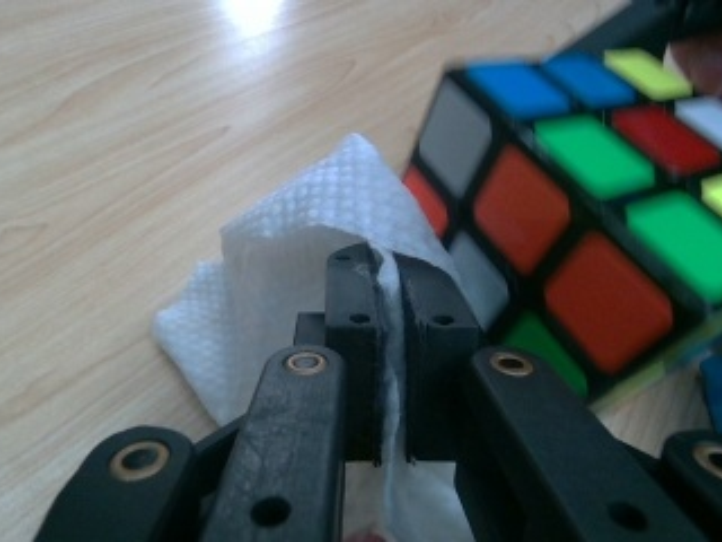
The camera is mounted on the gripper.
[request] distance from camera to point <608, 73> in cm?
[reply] Approx. 9.6 centimeters.
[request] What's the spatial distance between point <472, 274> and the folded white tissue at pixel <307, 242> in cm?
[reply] Approx. 3.2 centimeters.
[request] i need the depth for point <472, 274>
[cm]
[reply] Approx. 9.1 centimeters.
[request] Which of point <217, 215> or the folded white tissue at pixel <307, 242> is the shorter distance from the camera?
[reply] The folded white tissue at pixel <307, 242>.
